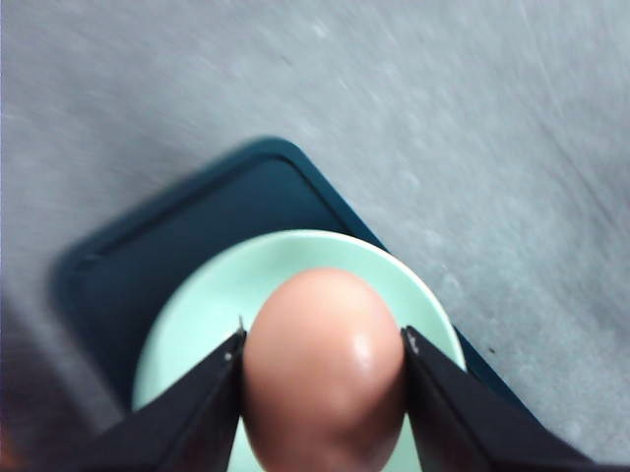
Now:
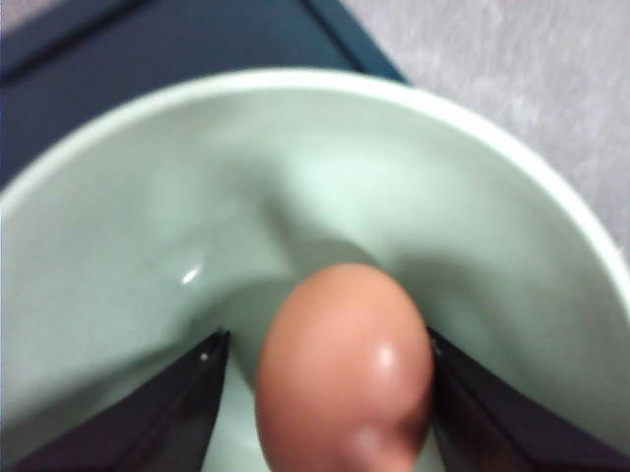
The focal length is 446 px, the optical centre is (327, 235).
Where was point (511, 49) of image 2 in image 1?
[424, 203]
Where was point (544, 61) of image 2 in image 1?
[444, 209]
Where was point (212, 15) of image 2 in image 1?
[256, 189]
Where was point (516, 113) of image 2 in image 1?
[428, 239]
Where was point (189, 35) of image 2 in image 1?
[244, 201]
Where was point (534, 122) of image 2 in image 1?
[438, 244]
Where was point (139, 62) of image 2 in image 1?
[217, 216]
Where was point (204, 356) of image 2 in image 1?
on the gripper
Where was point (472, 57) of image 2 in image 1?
[401, 208]
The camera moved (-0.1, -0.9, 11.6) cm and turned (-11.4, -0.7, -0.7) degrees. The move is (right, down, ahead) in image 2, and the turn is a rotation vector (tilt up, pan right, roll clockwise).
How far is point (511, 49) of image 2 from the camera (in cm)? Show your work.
Match in image 1: (424, 203)
Lens distortion: small
With the camera's turn undone = (424, 203) rotated by (11.4, 0.7, 0.7) degrees = (434, 112)
Parallax in x = 434 − 511 = -77 px
Pixels from centre = 434 − 327 = 107 px
Depth = (focal length × move right − pixels from centre × move ahead) ÷ parallax = (446 × (-0.1) − 107 × 11.6) ÷ (-77) = (-44.6 − 1241.2) ÷ (-77) = -1285.8 ÷ (-77) = 16.7 cm
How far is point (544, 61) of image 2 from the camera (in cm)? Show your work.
Match in image 1: (444, 209)
Lens distortion: small
With the camera's turn undone = (444, 209) rotated by (11.4, 0.7, 0.7) degrees = (455, 119)
Parallax in x = 455 − 544 = -89 px
Pixels from centre = 455 − 327 = 128 px
Depth = (focal length × move right − pixels from centre × move ahead) ÷ parallax = (446 × (-0.1) − 128 × 11.6) ÷ (-89) = (-44.6 − 1484.8) ÷ (-89) = -1529.4 ÷ (-89) = 17.2 cm
